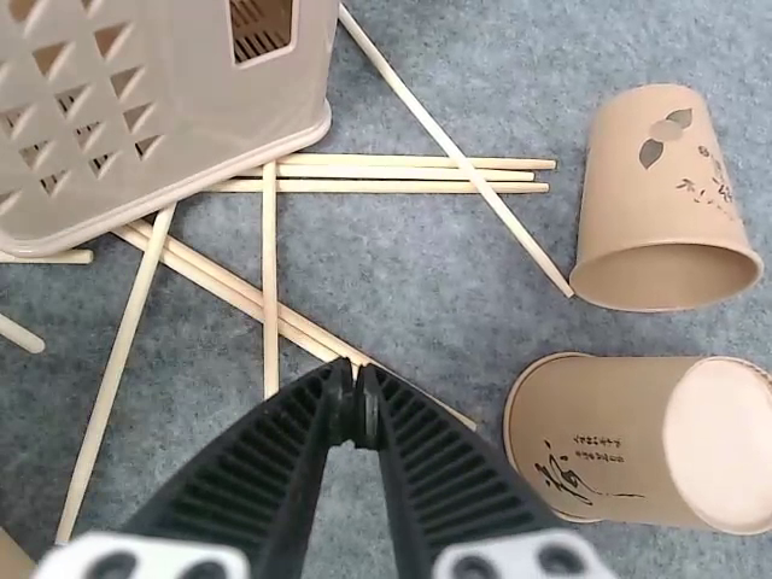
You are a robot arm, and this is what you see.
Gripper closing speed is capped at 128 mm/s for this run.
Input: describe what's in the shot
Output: Brown paper cups, scattered light wooden sticks and part of a light plastic basket on a grey surface, with a black gripper at the bottom.
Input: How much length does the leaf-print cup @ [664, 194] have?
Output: 10.4 centimeters end to end.
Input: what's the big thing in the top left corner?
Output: a light plastic basket with cutouts
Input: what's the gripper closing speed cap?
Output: 128 mm/s
